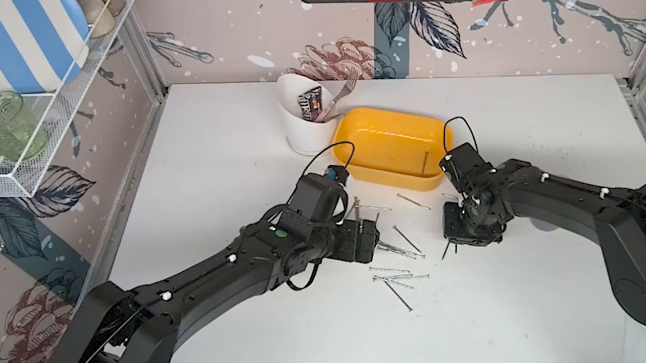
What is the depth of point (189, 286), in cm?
50.8
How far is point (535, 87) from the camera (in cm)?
124.6
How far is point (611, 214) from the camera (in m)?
0.531
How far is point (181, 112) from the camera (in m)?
1.218
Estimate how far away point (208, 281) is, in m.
0.524
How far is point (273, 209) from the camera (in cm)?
70.1
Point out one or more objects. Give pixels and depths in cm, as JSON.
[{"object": "steel nail by box", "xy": [405, 197], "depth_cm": 103.4}, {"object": "blue white striped plate", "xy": [11, 25], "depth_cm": 74.2}, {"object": "green glass cup", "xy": [1, 117], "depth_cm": 70.3}]
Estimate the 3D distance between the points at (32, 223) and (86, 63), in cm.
28.8
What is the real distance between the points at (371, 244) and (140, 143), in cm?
69.2
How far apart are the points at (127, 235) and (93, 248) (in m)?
0.081
